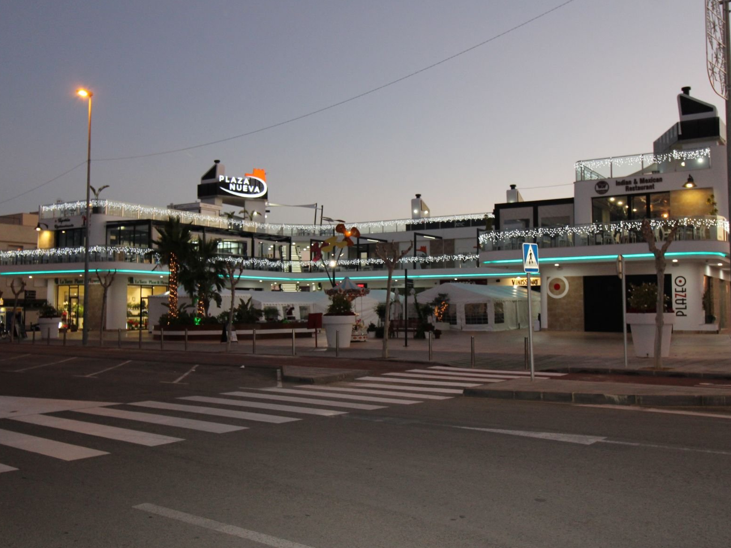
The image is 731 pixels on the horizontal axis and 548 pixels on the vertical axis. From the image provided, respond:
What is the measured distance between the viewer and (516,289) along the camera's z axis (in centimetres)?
4295

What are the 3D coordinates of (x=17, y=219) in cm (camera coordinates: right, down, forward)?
(-3539, -557, 6883)

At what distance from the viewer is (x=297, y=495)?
228 inches

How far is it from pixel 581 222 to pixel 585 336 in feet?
21.5

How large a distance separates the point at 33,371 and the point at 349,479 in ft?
50.2

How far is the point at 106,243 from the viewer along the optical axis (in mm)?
49418

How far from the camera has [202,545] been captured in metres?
4.60

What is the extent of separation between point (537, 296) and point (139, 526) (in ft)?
134

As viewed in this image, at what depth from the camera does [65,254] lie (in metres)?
46.0

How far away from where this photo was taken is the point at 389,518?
5166 millimetres

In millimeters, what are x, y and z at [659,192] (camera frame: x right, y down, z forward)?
(14559, -4044, 33434)

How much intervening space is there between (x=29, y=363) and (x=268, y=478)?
18.2 m

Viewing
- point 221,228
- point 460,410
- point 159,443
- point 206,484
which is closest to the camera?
point 206,484

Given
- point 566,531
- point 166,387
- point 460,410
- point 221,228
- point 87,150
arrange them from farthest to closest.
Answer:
point 221,228 → point 87,150 → point 166,387 → point 460,410 → point 566,531

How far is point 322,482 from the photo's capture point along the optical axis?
20.4ft

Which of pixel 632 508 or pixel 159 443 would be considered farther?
pixel 159 443

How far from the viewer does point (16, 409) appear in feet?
36.3

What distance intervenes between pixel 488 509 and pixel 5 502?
401cm

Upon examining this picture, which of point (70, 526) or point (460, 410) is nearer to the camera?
point (70, 526)

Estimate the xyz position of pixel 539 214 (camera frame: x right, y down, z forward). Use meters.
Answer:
(10.92, -3.70, 42.33)

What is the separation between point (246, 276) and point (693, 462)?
48.4m

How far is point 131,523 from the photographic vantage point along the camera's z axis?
5071mm

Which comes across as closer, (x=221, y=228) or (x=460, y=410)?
(x=460, y=410)
